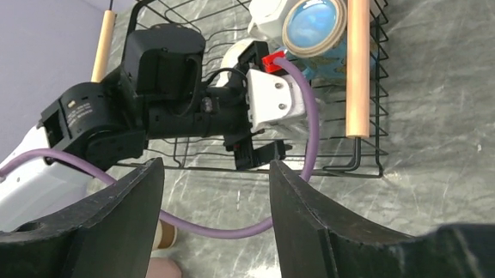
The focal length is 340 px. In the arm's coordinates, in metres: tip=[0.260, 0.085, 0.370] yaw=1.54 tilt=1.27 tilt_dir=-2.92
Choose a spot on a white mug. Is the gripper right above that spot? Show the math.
White mug: at (276, 3)
Where the gripper would land: (411, 208)
Gap right in the picture: about -0.091 m
Gap up in the picture: about 0.256 m
Picture right, in the arm's axes = (cos(yaw), sin(yaw)) = (cos(1.54), sin(1.54)) = (0.031, 1.000)
Picture up, in the arm's axes = (-sin(yaw), cos(yaw)) = (-1.000, 0.031)
Move = gap right * picture right + gap up * picture up = -0.091 * (0.031, 1.000) + 0.256 * (-1.000, 0.031) = (-0.259, -0.083) m
Goal = tip + move = (0.260, 0.085) + (-0.259, -0.083) = (0.001, 0.002) m
Length of the move = sqrt((-0.259)^2 + (-0.083)^2) = 0.272 m
Lined up (within 0.02 m)? 0.272 >= 0.02, so no
